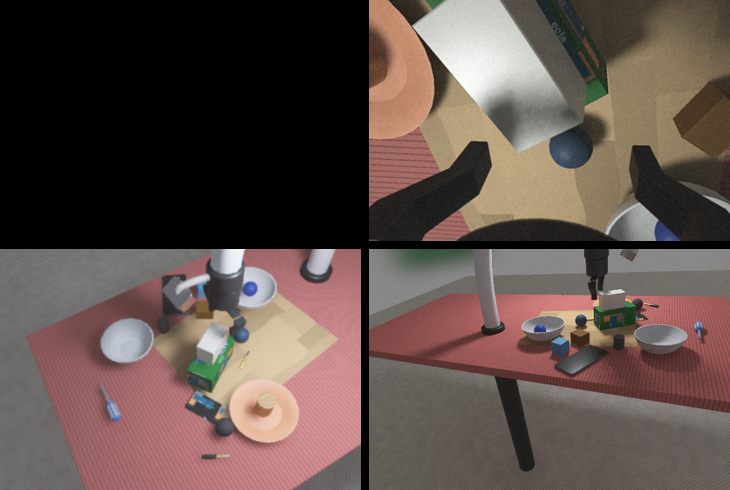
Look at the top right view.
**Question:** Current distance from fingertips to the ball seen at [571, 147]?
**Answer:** 93mm

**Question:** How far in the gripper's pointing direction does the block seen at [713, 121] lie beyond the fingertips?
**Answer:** 77mm

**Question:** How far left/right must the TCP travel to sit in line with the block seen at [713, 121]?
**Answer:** Right by 120mm

